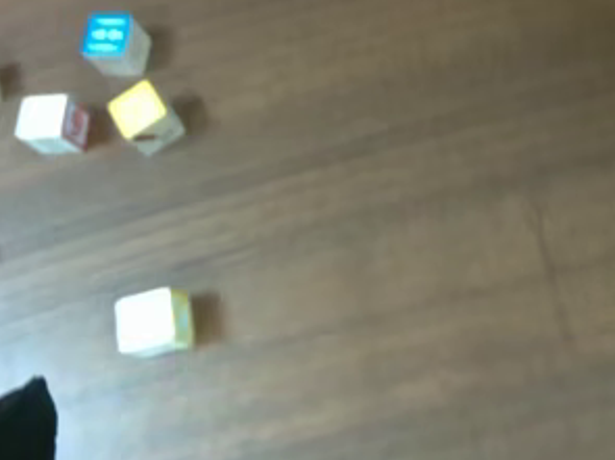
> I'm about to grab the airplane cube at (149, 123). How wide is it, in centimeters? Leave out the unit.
3.2
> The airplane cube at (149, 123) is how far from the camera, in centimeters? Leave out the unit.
42.0
